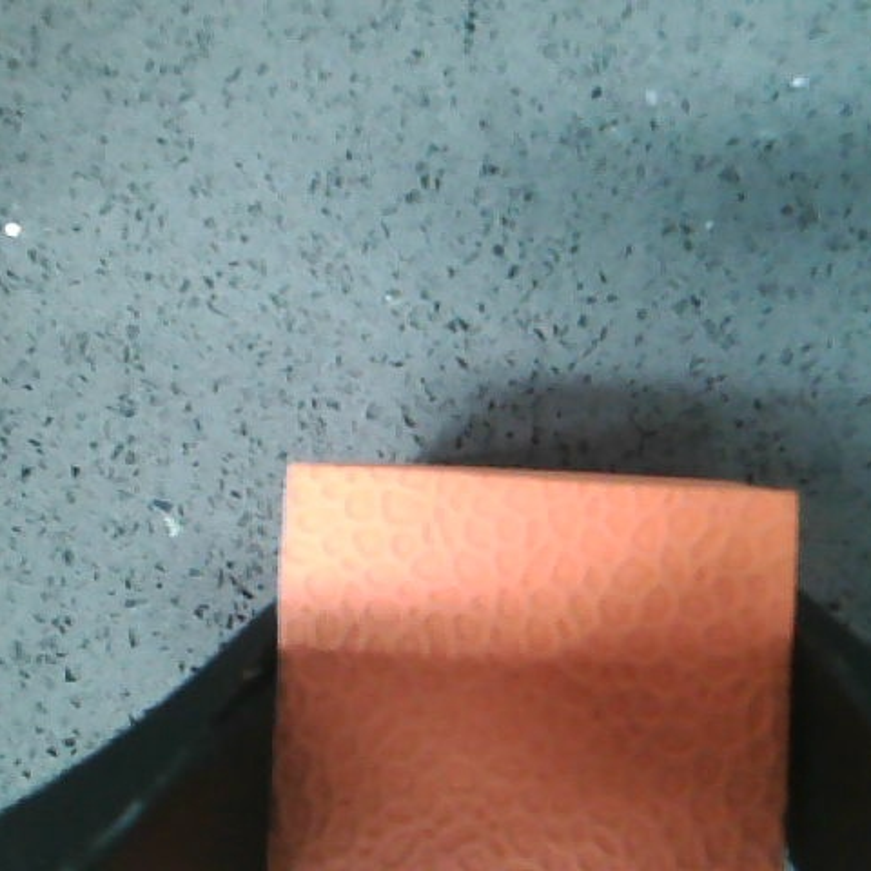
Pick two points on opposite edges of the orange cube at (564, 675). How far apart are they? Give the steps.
Real size ~ 5.4 cm
Edge pixels: (279, 665), (789, 684)
Size in pixels = sqrt((789 - 279)**2 + (684 - 665)**2) = 510 px
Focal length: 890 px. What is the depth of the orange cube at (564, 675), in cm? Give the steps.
Distance from the camera = focal length * real size / size in pixels = 890 * 5.4 / 510 = 9.4 cm
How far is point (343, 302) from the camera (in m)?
0.176
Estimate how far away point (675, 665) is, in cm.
9.6
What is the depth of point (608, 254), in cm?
17.1
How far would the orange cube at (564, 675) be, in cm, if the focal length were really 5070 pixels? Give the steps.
Distance from the camera = focal length * real size / size in pixels = 5070 * 5.4 / 510 = 53.7 cm
